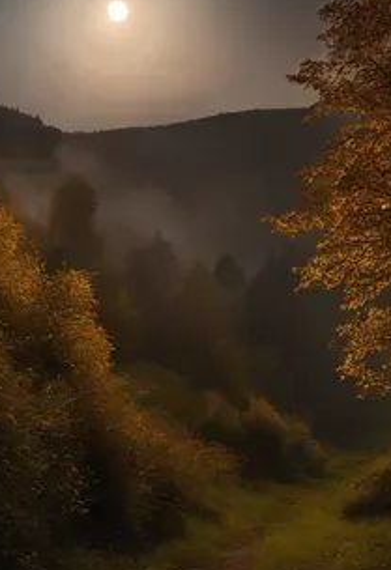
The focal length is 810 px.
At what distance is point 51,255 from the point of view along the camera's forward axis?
76593 mm

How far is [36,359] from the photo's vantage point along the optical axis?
27116mm

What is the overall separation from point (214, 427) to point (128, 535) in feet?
128

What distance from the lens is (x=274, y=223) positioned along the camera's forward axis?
1873cm

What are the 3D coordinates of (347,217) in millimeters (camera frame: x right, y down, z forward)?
(3168, -1455, 17571)

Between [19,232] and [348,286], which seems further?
[19,232]

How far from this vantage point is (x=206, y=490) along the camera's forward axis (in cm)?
3400

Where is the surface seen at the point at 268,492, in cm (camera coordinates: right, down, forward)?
(399, 1169, 4811)

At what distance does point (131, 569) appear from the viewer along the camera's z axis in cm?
2028

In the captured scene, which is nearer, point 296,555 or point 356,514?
point 296,555

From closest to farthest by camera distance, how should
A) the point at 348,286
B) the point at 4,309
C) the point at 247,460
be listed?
the point at 348,286 < the point at 4,309 < the point at 247,460

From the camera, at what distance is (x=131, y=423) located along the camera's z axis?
1125 inches

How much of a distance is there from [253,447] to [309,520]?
28058mm

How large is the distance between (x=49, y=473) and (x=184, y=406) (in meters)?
48.9

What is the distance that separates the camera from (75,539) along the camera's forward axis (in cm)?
2053

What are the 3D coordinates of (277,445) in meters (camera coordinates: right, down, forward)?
(5.71, 11.36, 60.29)

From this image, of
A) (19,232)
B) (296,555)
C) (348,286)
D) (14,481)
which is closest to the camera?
(14,481)

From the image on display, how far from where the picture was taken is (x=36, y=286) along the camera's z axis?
31.5m

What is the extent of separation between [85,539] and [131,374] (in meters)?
50.8

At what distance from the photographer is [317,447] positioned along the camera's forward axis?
208ft

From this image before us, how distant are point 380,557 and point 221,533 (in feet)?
35.5

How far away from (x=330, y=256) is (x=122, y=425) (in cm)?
1180

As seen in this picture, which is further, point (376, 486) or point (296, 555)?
point (376, 486)
